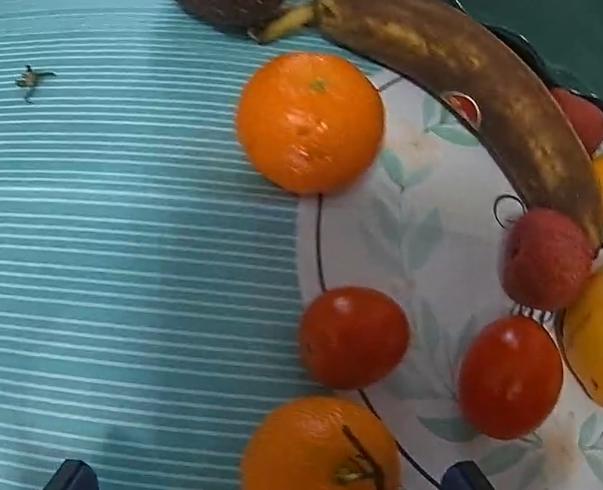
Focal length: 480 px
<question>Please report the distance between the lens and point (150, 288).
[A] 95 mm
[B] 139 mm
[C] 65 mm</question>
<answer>B</answer>
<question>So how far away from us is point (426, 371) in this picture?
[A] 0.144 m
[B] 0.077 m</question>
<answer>A</answer>
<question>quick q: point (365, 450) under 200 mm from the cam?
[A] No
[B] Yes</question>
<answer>B</answer>
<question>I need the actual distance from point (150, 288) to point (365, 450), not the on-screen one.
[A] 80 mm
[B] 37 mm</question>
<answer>A</answer>
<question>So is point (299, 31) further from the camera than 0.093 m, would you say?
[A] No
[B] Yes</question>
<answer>B</answer>
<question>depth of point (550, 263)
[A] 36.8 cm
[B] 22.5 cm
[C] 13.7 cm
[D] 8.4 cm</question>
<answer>C</answer>
